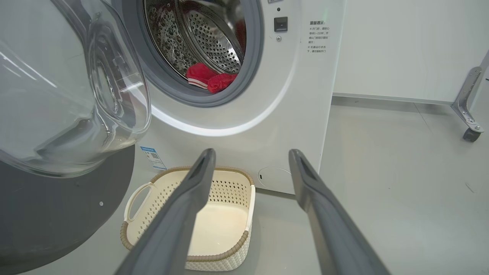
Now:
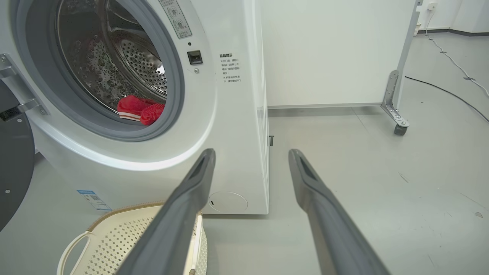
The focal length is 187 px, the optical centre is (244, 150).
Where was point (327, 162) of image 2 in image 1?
[381, 158]
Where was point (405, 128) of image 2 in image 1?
[478, 134]
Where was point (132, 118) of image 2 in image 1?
[199, 86]
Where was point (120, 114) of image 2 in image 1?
[189, 80]
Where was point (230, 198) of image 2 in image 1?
[280, 175]
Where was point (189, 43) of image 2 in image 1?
[278, 9]
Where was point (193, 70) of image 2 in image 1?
[275, 38]
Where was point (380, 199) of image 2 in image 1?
[438, 204]
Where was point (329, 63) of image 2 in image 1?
[400, 51]
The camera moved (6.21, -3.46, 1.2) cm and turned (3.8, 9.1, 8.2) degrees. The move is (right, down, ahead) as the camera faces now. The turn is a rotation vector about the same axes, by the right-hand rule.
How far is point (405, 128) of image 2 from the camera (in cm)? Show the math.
In image 1: (478, 134)
Lens distortion: too large to triangulate
Depth: about 72.4 cm
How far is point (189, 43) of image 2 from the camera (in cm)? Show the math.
In image 1: (278, 9)
Lens distortion: small
Corrected for the turn = (278, 9) rotated by (-3.8, -9.1, -8.2) degrees = (229, 27)
Parallax in x = 229 - 189 = 40 px
Pixels from centre = 229 - 244 = -15 px
Depth = (focal length * move right - pixels from centre * move ahead) / parallax = (187 * 6.21 - (-15) * 1.2) / 40 = (1161.27 - (-18)) / 40 = 1179.27 / 40 = 29.5 cm
